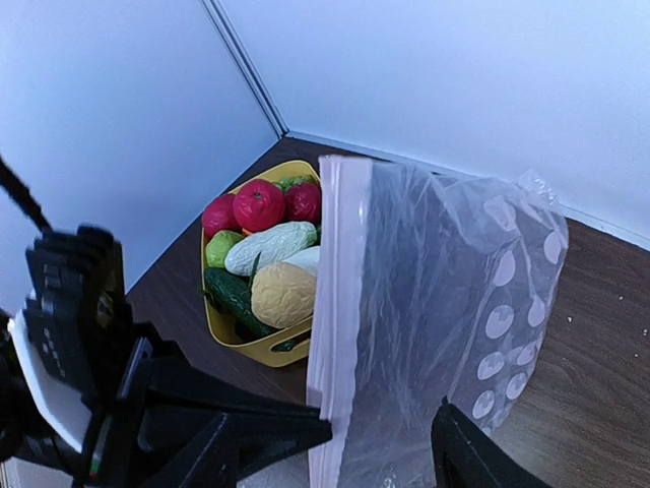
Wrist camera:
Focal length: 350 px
Q1. To keep away from the red fruit at column 258, row 205, should the gripper head left or head right?
A1. right

Q2. Given the fingertips' 200 mm straight-line range, does the food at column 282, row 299 lie out of range? Reply YES or NO.
A2. YES

Q3. For reaching the food, does the red fruit at column 258, row 205 go up or down in the picture?
A3. down

